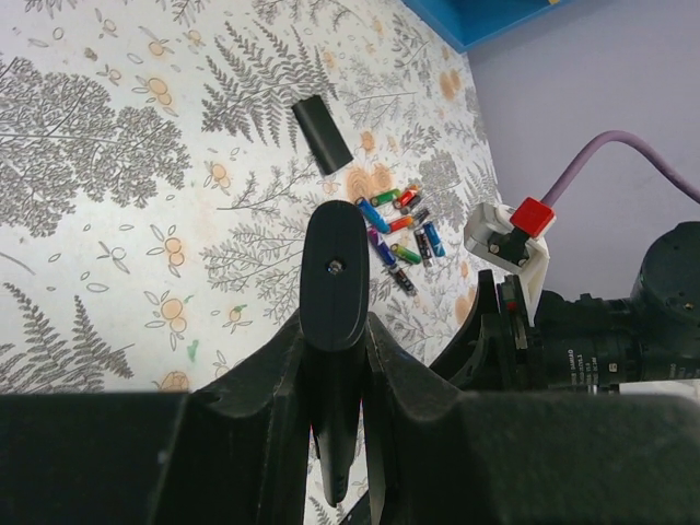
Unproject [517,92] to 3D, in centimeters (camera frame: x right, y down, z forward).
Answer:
(27.9, -27.5, 67.2)

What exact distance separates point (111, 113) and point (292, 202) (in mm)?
135

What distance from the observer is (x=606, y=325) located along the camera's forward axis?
0.906 ft

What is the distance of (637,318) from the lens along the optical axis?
0.26m

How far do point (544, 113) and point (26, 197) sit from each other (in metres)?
0.68

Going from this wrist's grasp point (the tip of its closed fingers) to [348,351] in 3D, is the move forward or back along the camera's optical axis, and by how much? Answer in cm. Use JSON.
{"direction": "back", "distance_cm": 6.5}

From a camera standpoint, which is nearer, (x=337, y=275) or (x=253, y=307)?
(x=337, y=275)

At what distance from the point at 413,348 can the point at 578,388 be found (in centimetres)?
16.4

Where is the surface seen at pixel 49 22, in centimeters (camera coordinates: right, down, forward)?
(-14.6, -12.2, 21.3)

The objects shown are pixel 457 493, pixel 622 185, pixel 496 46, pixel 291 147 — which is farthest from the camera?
pixel 496 46

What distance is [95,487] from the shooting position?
0.097 feet

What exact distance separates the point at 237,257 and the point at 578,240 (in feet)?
1.96

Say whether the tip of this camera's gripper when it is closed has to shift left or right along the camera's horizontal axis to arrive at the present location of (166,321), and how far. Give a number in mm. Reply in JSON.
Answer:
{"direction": "left", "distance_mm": 96}

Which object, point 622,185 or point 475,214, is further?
point 622,185

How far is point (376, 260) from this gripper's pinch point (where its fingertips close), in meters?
0.26

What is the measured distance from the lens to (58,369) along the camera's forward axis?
19.6 centimetres

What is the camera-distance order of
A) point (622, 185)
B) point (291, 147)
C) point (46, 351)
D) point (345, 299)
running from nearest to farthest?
point (345, 299)
point (46, 351)
point (291, 147)
point (622, 185)

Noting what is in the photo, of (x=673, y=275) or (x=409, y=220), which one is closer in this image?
(x=673, y=275)

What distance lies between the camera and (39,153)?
20.2cm

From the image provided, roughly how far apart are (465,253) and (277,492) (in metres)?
0.52

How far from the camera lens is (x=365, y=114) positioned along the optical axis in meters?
0.42

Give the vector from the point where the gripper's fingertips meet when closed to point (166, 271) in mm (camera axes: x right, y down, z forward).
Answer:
(-98, -15, 93)

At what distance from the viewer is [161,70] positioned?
25.6cm

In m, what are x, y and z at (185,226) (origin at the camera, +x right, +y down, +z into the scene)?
(-0.093, -0.024, 0.255)

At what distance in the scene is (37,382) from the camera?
18.9 centimetres

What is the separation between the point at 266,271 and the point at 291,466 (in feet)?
0.77

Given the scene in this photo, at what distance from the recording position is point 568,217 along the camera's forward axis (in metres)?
0.68
